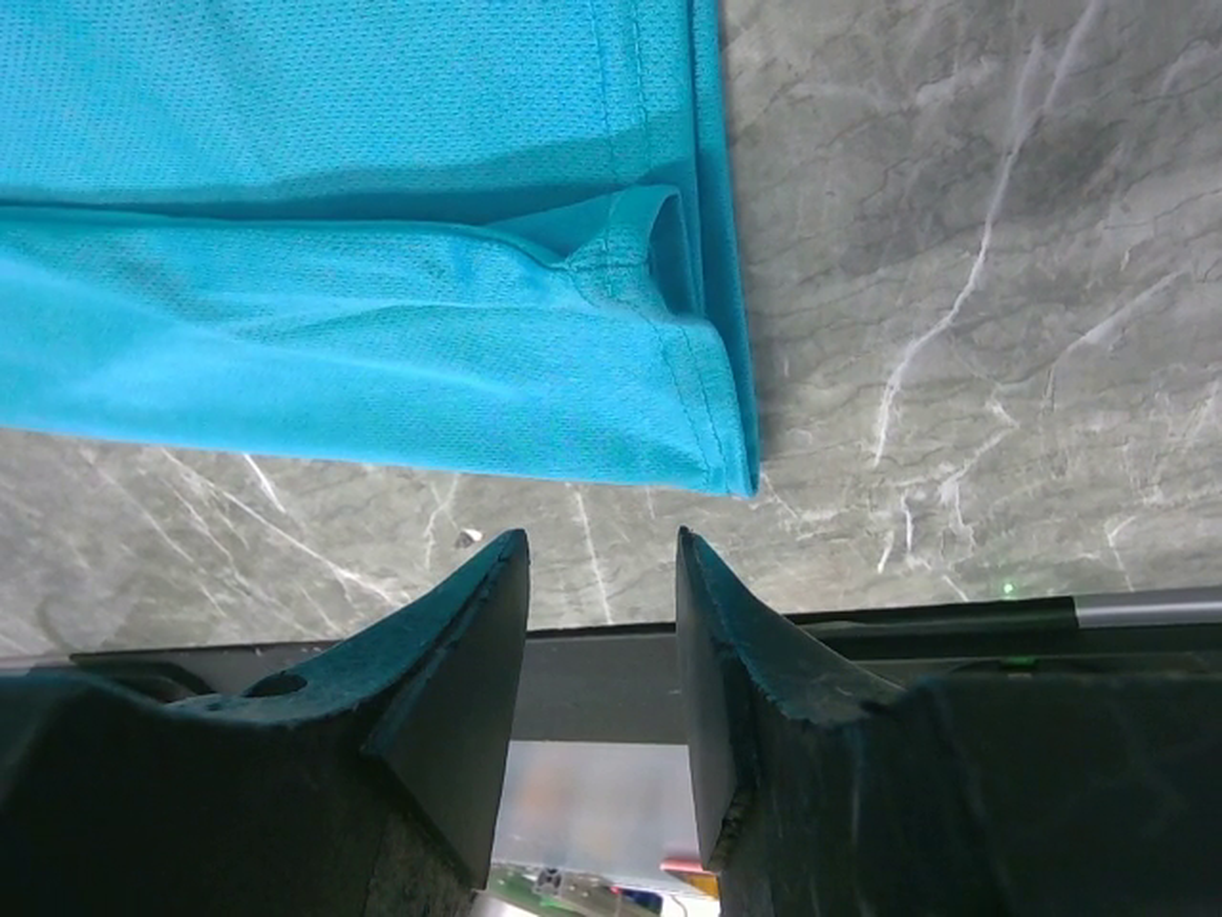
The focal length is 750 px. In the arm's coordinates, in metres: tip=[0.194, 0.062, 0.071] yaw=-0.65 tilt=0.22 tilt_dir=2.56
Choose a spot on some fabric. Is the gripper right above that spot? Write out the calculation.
Fabric: pixel (422, 234)
Where the gripper would land: (652, 371)
Gap right in the picture: about -0.049 m
Gap up in the picture: about 0.036 m
Picture right, in the arm's axes = (cos(yaw), sin(yaw)) = (cos(-0.65), sin(-0.65)) = (0.796, -0.605)
Picture up, in the arm's axes = (-sin(yaw), cos(yaw)) = (0.605, 0.796)
Move = gap right * picture right + gap up * picture up = -0.049 * (0.796, -0.605) + 0.036 * (0.605, 0.796) = (-0.017, 0.058) m
New position = tip + move = (0.194, 0.062) + (-0.017, 0.058) = (0.177, 0.120) m
Distance to move = sqrt((-0.017)^2 + 0.058^2) = 0.060 m
Lined up (within 0.02 m)? 0.060 >= 0.02, so no
